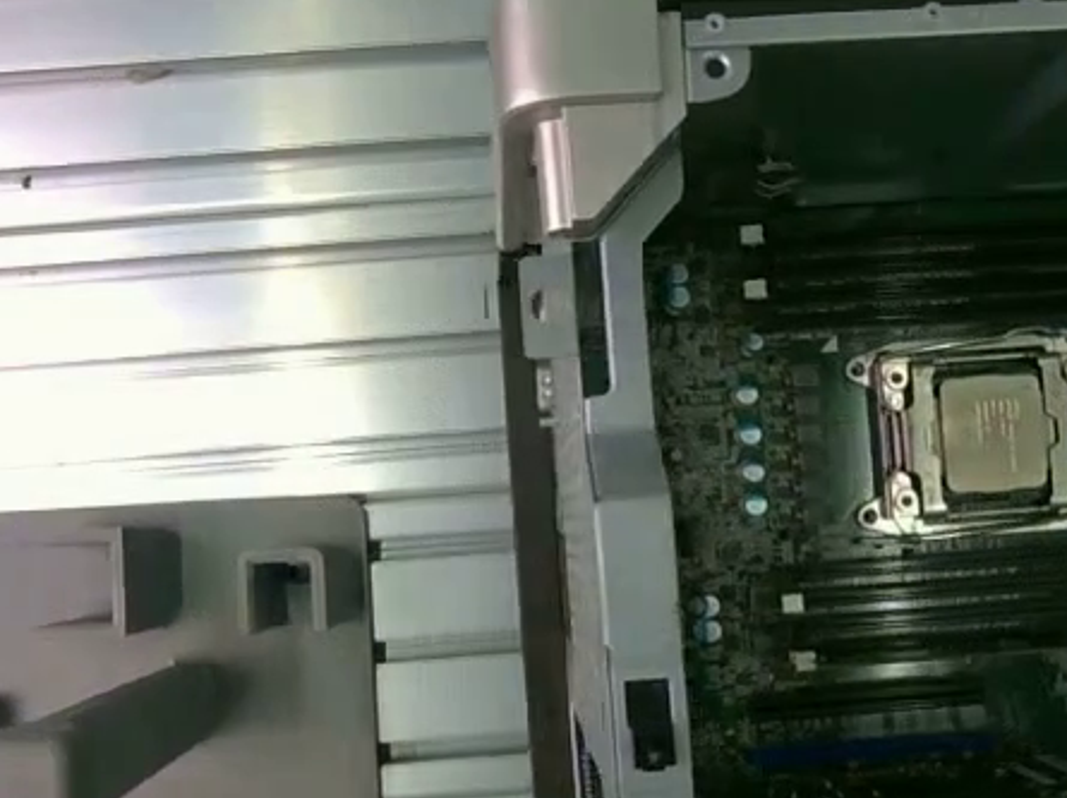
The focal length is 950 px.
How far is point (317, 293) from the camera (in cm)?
37.6
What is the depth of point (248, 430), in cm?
37.3
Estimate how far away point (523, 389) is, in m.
0.35
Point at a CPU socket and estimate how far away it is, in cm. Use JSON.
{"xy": [989, 430], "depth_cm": 35.6}
